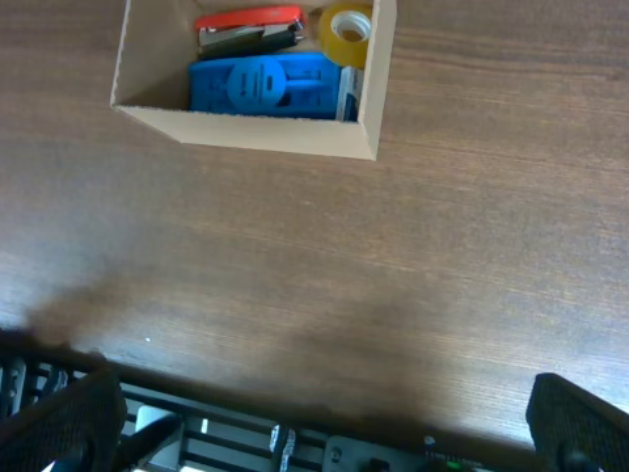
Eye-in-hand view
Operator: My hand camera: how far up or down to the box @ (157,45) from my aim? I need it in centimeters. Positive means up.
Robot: +6.9
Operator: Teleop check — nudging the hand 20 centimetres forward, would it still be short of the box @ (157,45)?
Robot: Yes.
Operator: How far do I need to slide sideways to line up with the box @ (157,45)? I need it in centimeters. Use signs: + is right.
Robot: -14.6
